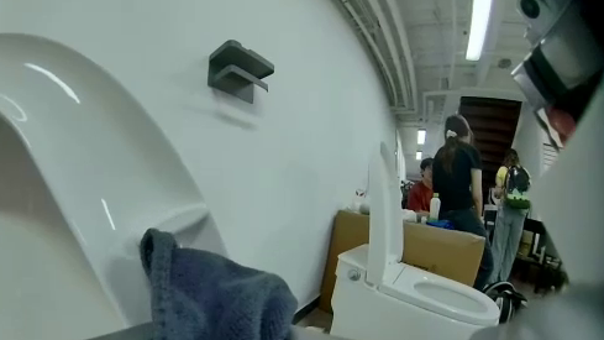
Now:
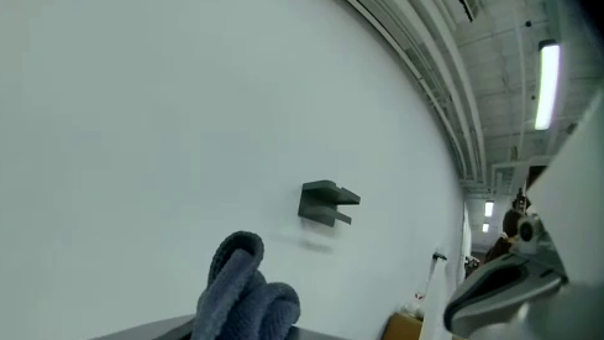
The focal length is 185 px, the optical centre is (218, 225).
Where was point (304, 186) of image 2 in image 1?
[211, 56]
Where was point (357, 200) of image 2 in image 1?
[271, 68]
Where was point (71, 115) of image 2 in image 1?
out of view
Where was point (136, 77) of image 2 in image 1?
out of view
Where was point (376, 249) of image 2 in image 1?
[306, 138]
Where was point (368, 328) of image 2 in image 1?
[314, 224]
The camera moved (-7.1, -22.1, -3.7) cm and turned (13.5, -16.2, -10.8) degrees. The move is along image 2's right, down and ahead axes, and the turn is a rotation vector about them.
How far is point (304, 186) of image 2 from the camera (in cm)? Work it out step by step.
Same point in image 1: (211, 56)
Lens distortion: too large to triangulate
Estimated depth ≈ 51.1 cm
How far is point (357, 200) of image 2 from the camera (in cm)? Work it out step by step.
Same point in image 1: (271, 68)
Lens distortion: too large to triangulate
Estimated depth ≈ 48.0 cm
